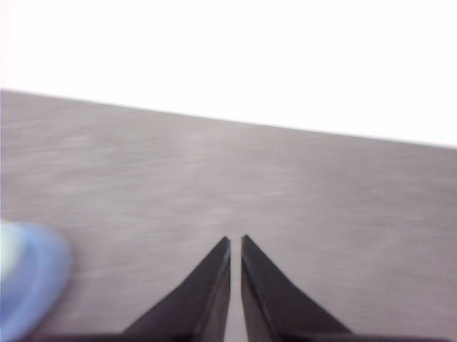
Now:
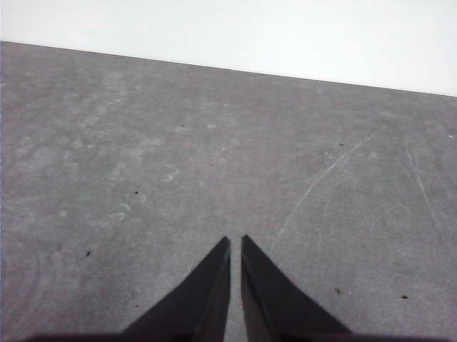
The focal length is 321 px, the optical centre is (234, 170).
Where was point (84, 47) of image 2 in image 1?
[168, 108]
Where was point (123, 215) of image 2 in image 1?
hidden
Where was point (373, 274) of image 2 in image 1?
out of view
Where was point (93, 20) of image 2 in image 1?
[177, 86]
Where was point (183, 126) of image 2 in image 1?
[252, 193]
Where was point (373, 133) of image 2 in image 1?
[437, 204]
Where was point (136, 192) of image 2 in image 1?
hidden
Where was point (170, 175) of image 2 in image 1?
hidden
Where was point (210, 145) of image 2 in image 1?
[276, 215]
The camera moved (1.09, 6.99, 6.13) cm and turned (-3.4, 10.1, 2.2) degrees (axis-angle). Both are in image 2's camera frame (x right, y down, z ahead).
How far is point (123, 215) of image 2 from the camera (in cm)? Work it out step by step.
Same point in image 1: hidden, so can't triangulate
Estimated depth ≈ 29.5 cm
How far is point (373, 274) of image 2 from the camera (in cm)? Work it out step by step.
Same point in image 1: out of view, so can't triangulate
Estimated depth ≈ 27.0 cm
